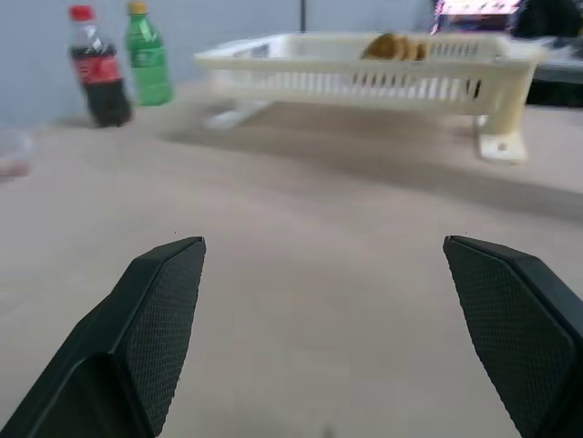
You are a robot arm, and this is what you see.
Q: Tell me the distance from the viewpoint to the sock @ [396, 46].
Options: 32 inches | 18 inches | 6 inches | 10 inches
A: 18 inches
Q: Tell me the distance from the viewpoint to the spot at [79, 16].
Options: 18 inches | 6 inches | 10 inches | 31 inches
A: 18 inches
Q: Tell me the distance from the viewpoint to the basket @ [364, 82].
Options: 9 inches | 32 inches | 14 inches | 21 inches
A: 14 inches
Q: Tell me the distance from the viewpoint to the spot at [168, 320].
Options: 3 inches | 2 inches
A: 3 inches
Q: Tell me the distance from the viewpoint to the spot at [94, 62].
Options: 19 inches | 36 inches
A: 19 inches
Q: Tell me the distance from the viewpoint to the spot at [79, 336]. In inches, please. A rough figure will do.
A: 2 inches.
